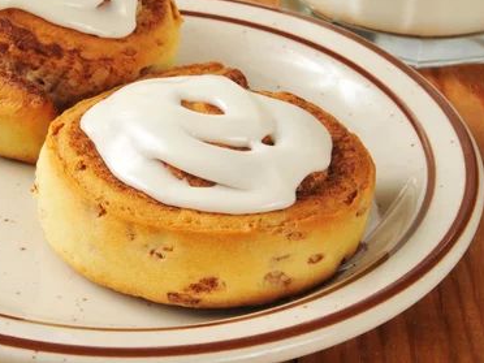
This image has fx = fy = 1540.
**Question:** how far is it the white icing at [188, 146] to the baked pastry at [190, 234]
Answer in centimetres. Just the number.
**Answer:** 2.5

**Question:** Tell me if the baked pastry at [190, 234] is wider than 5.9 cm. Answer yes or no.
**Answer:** Yes.

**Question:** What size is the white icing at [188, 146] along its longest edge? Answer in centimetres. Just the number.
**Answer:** 6.5

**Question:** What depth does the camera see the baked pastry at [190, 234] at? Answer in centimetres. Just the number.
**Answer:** 37.9

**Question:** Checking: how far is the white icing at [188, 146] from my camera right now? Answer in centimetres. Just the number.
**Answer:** 39.2

